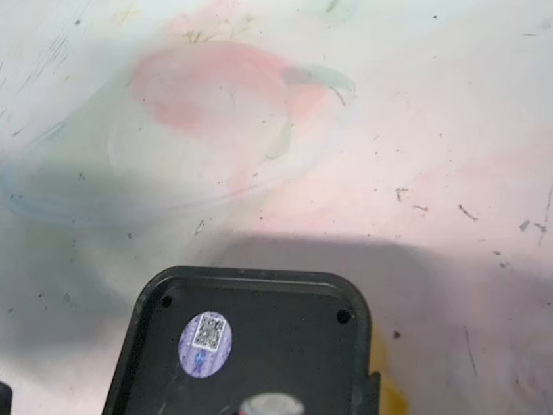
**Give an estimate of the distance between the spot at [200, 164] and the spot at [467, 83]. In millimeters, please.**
around 155 mm

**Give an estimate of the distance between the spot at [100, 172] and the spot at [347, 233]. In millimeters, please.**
around 180 mm

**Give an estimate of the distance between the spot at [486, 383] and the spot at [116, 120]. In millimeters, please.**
around 277 mm

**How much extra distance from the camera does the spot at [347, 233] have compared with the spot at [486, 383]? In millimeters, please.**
around 48 mm

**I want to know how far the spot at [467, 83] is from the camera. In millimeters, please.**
around 234 mm

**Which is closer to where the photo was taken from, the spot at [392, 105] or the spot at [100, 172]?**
the spot at [392, 105]

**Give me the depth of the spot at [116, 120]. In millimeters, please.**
around 323 mm

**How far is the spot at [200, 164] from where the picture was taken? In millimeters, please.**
around 271 mm

